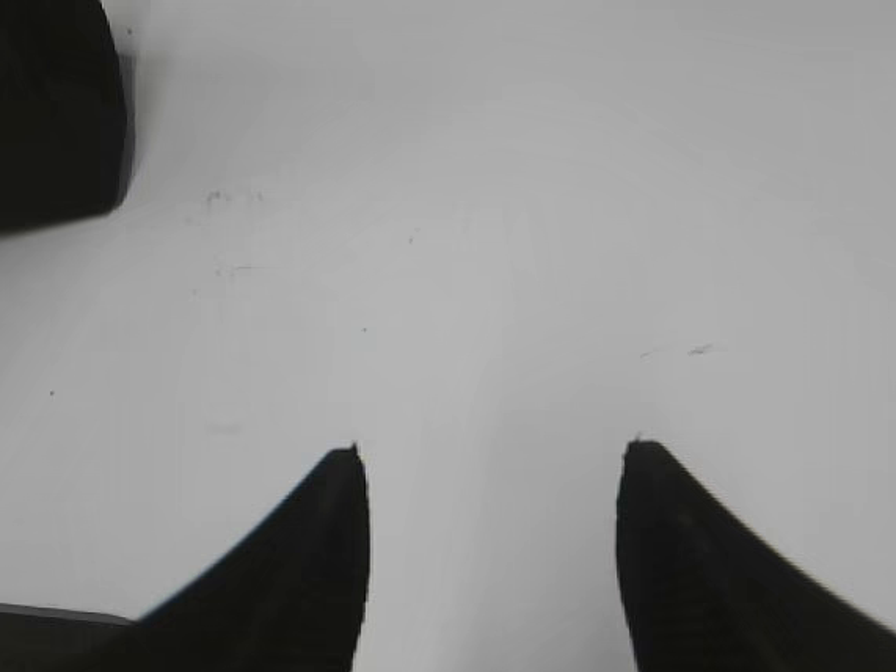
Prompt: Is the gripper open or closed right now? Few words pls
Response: Open, nothing between the fingers

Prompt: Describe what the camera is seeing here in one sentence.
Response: Two dark gripper fingers point in from the bottom over a mostly bare, pale grey surface with a few scuffs and specks, with a black object partly in view at the top left.

Prompt: Starting from the current fingertip position, how should the arm move in the gripper frame to reach the point near (x=55, y=110)? No need to be exact. Don't use digits.
Response: nine inches left, one inch up and thirteen inches forward

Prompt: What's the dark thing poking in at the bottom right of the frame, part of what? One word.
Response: Gripper

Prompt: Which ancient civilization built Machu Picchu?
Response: The Inca built Machu Picchu in the 15th century.

